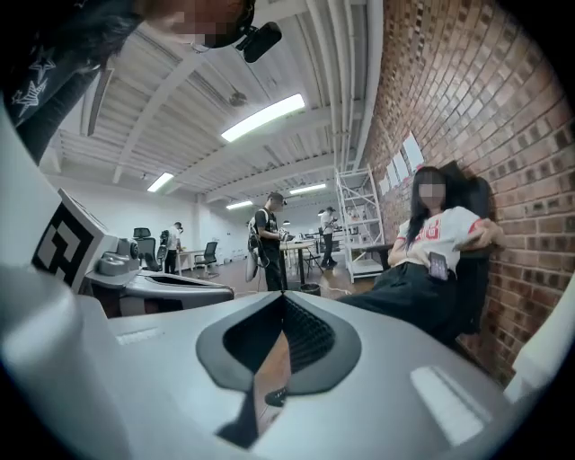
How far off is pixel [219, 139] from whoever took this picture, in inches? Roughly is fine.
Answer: 85 in
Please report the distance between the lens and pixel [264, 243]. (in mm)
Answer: 1445 mm
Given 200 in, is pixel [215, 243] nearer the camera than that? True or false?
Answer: True
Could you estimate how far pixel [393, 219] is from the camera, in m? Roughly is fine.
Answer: 1.44 m
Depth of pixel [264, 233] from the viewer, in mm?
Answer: 1409 mm
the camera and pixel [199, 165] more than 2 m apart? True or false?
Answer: True
